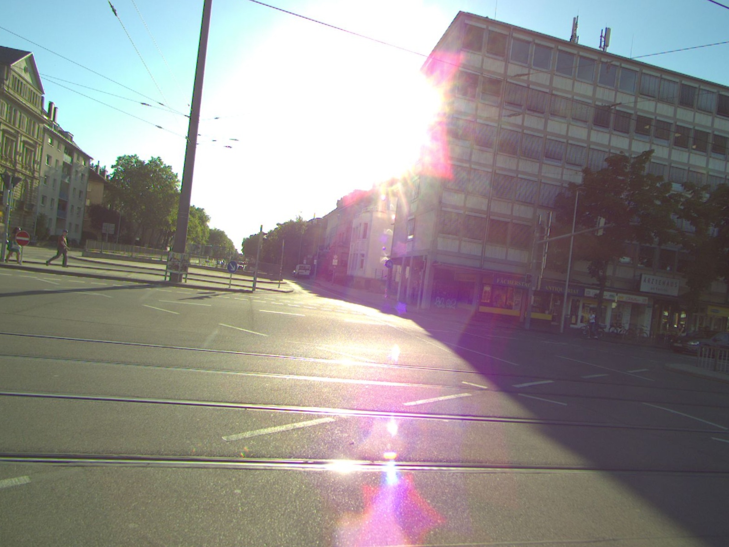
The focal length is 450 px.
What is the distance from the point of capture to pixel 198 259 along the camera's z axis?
44174 millimetres

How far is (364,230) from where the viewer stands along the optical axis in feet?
185

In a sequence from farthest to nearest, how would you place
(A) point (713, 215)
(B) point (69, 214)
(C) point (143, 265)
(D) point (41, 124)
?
1. (B) point (69, 214)
2. (D) point (41, 124)
3. (C) point (143, 265)
4. (A) point (713, 215)

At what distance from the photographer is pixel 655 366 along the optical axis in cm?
1397

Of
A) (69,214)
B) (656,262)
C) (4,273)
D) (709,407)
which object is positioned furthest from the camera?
(69,214)

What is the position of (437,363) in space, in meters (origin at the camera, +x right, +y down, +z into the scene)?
(1.56, 1.84, 9.44)

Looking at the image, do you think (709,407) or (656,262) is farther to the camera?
(656,262)

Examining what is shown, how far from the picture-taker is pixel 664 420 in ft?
22.3

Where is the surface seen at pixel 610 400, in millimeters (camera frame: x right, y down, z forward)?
(4464, 2224, 7920)

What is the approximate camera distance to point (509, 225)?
31.4 metres

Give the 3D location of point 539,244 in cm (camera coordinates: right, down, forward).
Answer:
(1047, -165, 2649)

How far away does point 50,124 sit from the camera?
61423 millimetres

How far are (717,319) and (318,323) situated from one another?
122 feet

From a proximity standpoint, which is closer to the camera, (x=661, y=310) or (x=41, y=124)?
(x=661, y=310)

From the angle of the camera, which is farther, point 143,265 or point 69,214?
point 69,214

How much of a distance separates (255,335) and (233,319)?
2.20 metres

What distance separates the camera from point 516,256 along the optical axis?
31.6 metres

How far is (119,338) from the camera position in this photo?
7.99 m

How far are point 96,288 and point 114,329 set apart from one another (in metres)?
8.00

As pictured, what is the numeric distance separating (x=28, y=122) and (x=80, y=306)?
197 feet

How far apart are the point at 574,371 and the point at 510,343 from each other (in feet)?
17.9

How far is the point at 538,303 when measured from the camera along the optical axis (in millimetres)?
32746

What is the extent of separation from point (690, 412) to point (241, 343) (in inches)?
327
